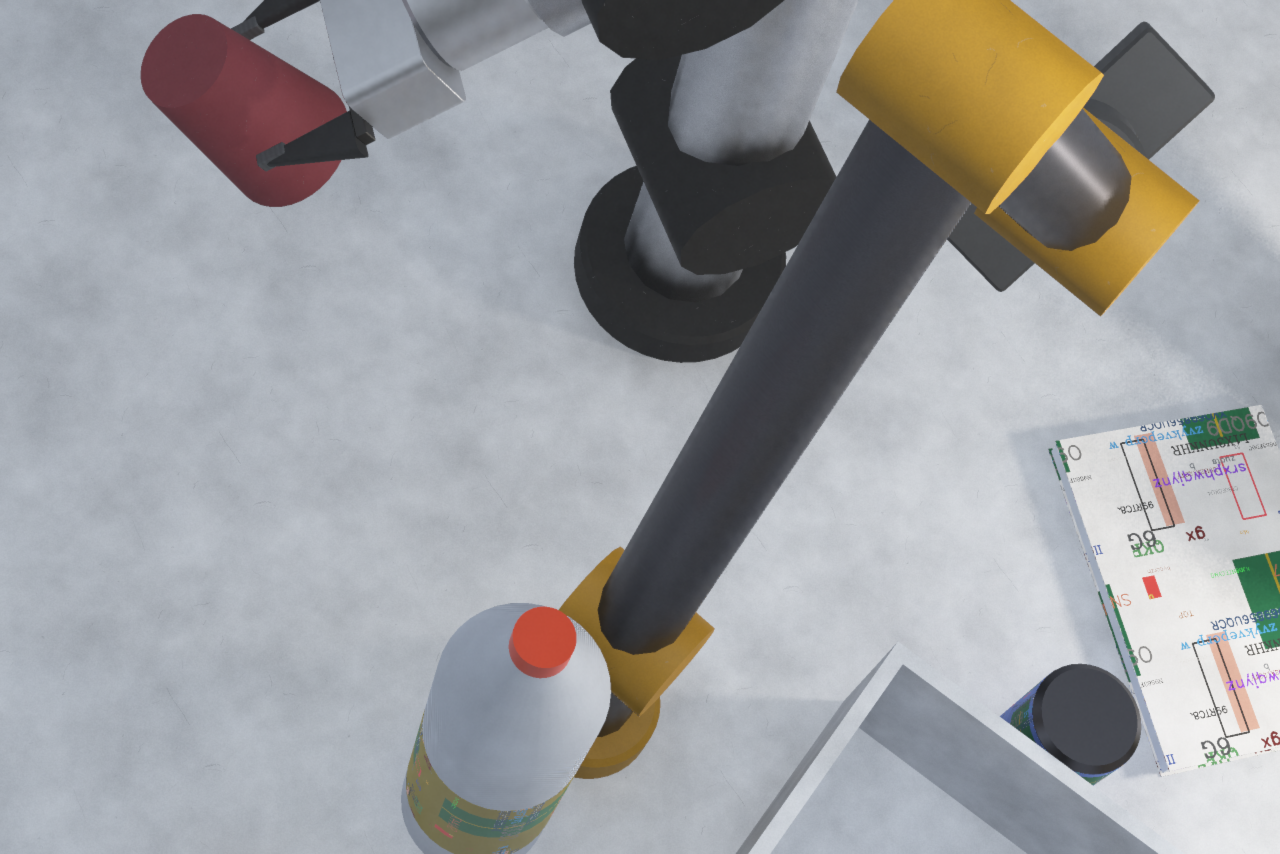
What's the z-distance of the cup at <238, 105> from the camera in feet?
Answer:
around 3.3 feet
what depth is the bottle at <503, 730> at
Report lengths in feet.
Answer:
around 3.3 feet
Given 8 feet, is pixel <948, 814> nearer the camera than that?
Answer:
yes
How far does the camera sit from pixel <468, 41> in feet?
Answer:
around 3.2 feet
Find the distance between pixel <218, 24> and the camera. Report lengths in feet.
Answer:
around 3.3 feet
